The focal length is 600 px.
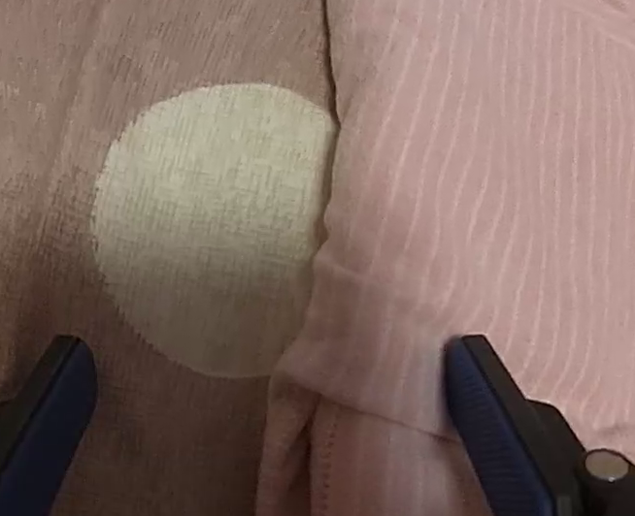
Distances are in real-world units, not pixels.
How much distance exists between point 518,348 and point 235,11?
112 millimetres

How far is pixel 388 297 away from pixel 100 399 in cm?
6.2

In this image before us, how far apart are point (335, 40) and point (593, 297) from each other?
0.317 feet

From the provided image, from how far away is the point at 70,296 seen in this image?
11.7 cm

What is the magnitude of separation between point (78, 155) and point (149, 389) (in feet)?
0.18

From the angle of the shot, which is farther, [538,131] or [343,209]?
[538,131]

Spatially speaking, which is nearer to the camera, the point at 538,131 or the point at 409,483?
the point at 409,483

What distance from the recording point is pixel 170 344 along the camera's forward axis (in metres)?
0.12

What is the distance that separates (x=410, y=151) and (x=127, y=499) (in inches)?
3.90

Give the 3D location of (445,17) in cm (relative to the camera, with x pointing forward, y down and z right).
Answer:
(15.9, -6.8, 3.8)

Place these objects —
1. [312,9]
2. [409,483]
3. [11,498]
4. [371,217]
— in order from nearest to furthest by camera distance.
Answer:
[11,498] → [409,483] → [371,217] → [312,9]

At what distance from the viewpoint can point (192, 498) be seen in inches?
4.41

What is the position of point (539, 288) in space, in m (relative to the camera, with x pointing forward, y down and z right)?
(0.139, 0.008, 0.054)

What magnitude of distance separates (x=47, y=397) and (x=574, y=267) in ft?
0.41

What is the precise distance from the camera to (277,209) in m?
0.14

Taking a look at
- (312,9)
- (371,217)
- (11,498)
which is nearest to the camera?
(11,498)

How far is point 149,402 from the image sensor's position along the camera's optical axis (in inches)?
4.55

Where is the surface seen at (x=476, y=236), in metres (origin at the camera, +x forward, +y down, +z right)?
(0.137, -0.005, 0.037)

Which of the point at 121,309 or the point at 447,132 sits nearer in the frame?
the point at 121,309

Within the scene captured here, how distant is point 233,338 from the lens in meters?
0.12

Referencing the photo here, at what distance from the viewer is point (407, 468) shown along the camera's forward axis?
0.11m

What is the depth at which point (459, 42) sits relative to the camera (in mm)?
158

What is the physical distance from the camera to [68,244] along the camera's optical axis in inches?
4.71
